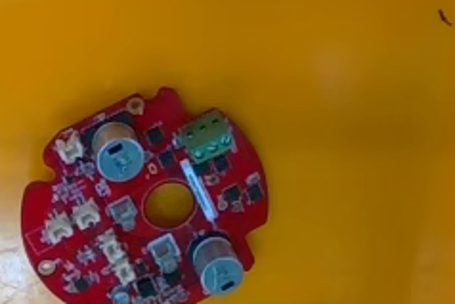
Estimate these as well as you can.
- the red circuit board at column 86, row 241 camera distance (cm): 27
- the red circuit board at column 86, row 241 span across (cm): 9
